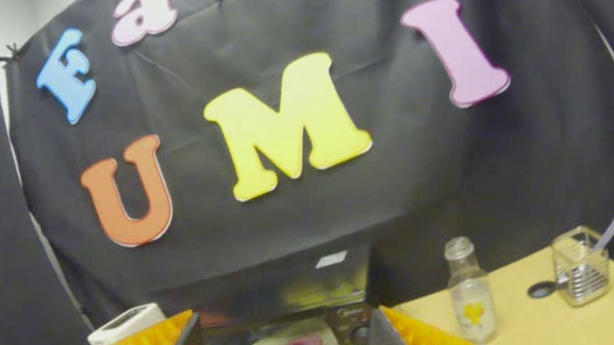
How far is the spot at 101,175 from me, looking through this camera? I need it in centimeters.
Around 86 cm
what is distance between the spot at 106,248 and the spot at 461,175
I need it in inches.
Around 38 in
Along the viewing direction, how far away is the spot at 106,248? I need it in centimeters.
Around 87 cm
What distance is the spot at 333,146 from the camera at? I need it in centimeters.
Around 75 cm
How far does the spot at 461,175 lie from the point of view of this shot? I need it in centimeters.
Around 69 cm
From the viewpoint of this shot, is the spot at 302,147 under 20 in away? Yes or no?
No
